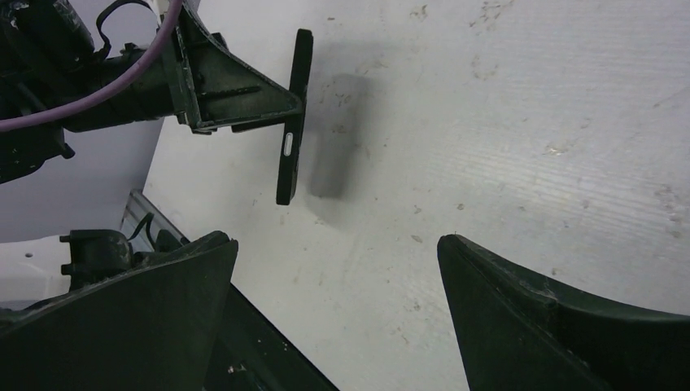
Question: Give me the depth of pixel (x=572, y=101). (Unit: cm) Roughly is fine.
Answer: 23 cm.

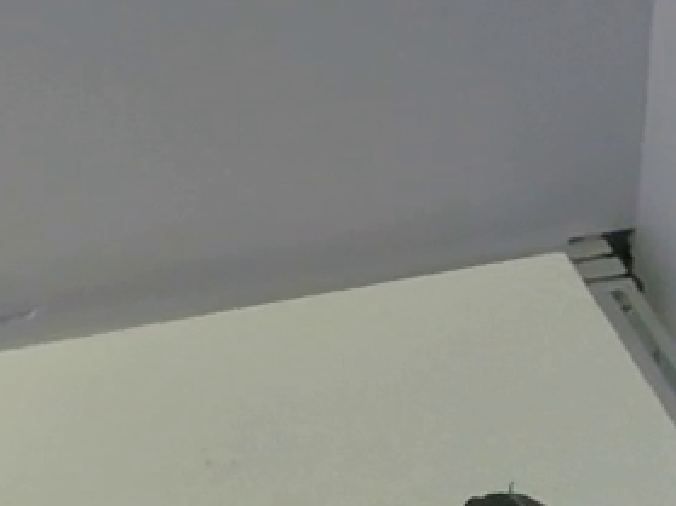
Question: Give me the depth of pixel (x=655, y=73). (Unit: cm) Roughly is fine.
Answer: 77 cm.

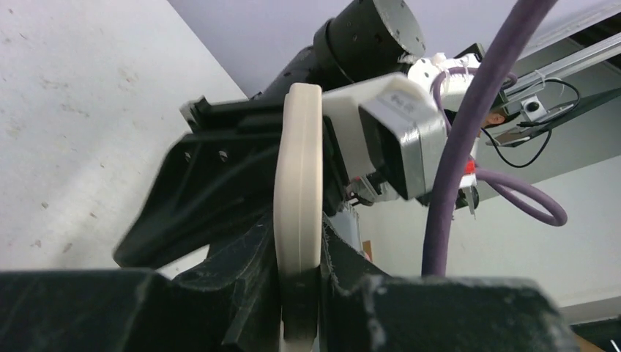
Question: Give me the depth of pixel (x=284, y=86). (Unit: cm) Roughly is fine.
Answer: 22 cm.

